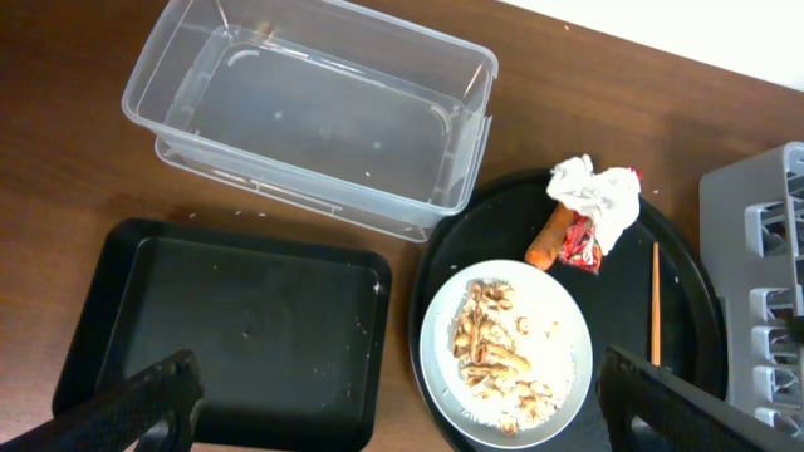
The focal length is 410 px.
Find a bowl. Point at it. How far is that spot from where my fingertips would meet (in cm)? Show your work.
Where the fingertips would meet: pixel (398, 371), depth: about 9.5 cm
Bowl: pixel (537, 288), depth: about 45.0 cm
Forward = object depth - fingertip depth = 45.0 - 9.5 = 35.5 cm
Right of the fingertips: about 14.9 cm
Down from the fingertips: about 3.4 cm
Distance = sqrt(forward^2 + right^2 + down^2) = sqrt(35.5^2 + 14.9^2 + 3.4^2) = 38.6 cm
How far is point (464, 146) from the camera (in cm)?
43.8
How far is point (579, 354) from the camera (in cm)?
44.1
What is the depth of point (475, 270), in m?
0.439
